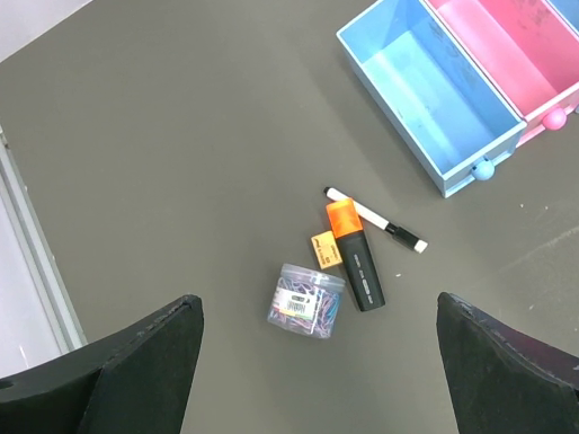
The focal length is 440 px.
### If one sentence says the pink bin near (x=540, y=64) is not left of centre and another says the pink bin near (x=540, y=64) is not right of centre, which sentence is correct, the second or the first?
The first.

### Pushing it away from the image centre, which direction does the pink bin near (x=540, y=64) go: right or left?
Right.

